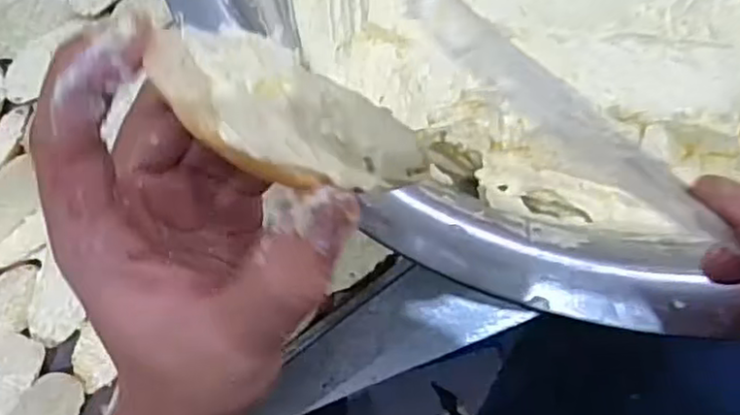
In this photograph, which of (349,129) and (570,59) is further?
(570,59)

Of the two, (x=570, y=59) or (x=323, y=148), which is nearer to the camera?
(x=323, y=148)

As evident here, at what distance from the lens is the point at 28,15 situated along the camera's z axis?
0.436 meters

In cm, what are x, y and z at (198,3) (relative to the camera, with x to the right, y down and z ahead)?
(-8.0, -9.5, 30.1)

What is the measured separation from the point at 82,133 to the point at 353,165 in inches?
2.67

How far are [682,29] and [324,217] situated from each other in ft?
0.933

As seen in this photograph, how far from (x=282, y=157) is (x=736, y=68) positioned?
286mm

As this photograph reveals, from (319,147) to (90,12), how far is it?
0.347 meters

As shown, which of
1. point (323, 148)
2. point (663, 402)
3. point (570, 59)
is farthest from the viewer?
point (663, 402)

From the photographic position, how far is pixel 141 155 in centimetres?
19.3

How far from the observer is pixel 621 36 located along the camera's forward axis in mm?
360

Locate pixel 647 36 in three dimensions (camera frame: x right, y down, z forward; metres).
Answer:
(0.135, -0.086, 0.360)

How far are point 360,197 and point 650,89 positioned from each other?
9.48 inches

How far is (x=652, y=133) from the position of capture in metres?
0.354

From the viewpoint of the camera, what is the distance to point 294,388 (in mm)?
441

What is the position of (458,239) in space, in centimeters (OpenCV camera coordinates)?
(3.5, 1.3, 29.1)

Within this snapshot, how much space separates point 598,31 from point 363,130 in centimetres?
22.8

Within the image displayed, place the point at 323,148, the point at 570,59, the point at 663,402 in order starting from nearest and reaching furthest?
the point at 323,148 < the point at 570,59 < the point at 663,402

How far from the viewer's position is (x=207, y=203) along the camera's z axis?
0.212 meters

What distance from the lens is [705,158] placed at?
36.2 cm

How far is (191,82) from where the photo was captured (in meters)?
0.151

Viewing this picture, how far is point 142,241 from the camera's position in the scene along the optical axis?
0.188 meters

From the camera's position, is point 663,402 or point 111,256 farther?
point 663,402
